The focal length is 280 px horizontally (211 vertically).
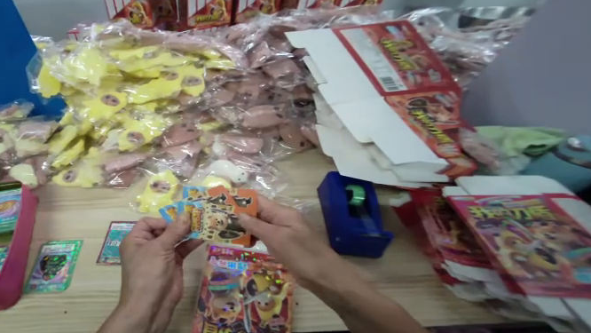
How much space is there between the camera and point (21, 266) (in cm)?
29.0

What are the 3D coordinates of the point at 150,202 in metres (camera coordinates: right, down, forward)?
(-0.236, 0.085, 0.428)

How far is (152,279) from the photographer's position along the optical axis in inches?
9.32

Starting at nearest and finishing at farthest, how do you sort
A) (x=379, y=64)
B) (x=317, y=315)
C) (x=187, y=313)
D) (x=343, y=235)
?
(x=187, y=313)
(x=317, y=315)
(x=343, y=235)
(x=379, y=64)

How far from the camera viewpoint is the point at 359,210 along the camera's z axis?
1.530 ft

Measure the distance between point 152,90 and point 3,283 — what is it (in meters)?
0.480

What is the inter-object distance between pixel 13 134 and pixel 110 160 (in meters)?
0.234

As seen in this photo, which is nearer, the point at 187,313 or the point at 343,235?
the point at 187,313

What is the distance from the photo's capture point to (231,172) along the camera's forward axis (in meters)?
0.518

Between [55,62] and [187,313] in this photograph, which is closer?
[187,313]

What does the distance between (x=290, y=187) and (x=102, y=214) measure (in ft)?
1.116

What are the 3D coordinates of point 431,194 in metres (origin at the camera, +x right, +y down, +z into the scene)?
(0.189, 0.054, 0.547)

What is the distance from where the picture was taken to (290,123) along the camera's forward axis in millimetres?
641

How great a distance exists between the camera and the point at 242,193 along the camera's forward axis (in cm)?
31.8

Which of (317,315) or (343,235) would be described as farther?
(343,235)

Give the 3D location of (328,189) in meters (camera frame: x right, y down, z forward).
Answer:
(0.045, 0.049, 0.513)

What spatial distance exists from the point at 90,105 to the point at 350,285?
558mm

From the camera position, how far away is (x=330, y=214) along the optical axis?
0.490m

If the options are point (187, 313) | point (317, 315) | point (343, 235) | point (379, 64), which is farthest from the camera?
point (379, 64)

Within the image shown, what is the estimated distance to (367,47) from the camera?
571 millimetres

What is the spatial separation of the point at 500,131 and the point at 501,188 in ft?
0.691

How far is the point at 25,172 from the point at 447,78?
32.29 inches

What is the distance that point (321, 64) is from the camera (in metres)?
0.524
